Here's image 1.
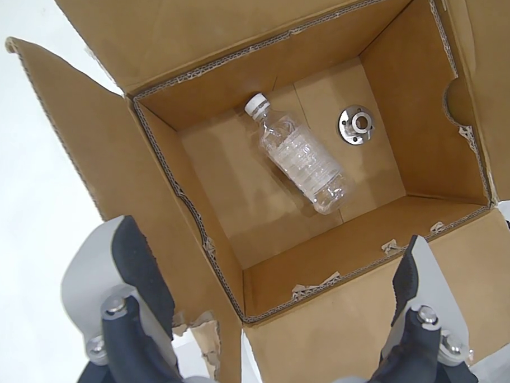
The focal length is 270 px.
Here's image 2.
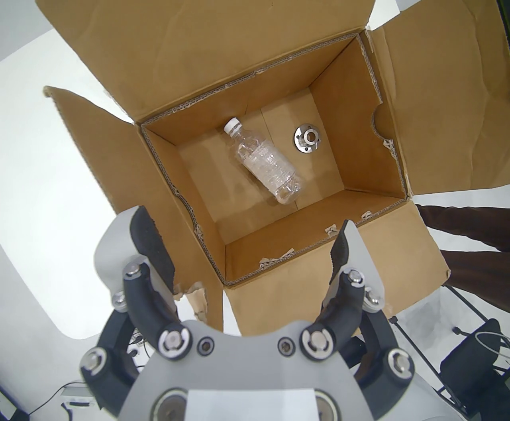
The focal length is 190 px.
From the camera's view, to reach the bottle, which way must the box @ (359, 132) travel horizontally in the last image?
left

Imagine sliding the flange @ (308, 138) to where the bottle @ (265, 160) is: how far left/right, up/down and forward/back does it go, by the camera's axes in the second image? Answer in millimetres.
left 88 millimeters / down 55 millimeters / back 34 millimeters

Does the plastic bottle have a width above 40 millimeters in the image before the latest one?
yes

